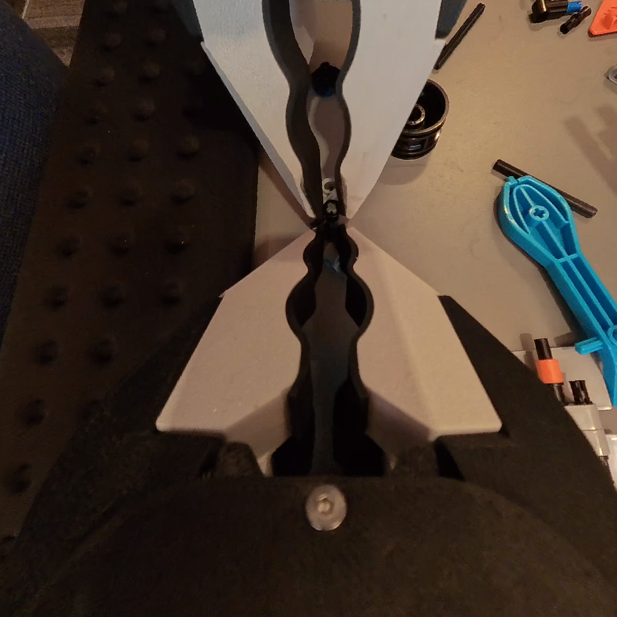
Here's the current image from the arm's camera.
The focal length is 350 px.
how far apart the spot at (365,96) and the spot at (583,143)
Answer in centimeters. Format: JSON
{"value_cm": 13.2}

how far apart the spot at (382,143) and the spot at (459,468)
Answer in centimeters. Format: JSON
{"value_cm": 8.3}

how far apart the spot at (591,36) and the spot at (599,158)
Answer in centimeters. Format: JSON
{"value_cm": 7.2}

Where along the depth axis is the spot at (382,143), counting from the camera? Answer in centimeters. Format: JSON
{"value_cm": 9.7}

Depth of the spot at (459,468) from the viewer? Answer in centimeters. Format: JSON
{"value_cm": 6.1}

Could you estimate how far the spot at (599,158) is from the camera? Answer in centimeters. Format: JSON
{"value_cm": 14.6}

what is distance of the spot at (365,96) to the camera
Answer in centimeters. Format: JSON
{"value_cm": 8.6}

